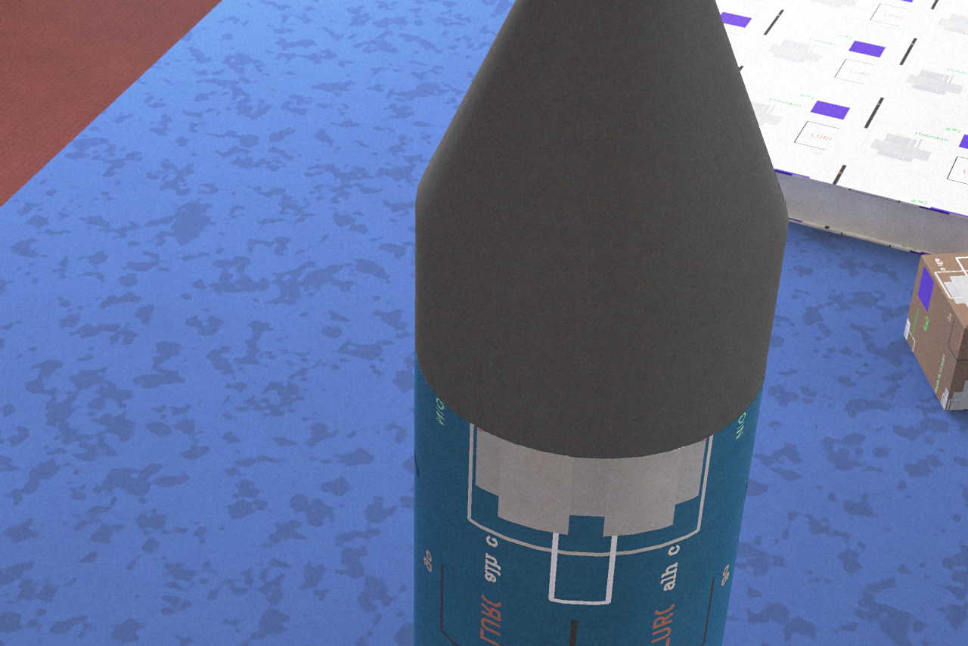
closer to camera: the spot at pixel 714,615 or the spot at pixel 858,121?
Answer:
the spot at pixel 714,615
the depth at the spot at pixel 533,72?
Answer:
31.1 centimetres
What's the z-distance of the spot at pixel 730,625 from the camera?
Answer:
50.5 centimetres
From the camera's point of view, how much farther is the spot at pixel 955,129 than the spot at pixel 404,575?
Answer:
18.7 centimetres
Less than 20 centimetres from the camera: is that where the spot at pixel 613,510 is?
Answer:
no
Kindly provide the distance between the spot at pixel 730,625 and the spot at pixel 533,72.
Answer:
24.6 centimetres
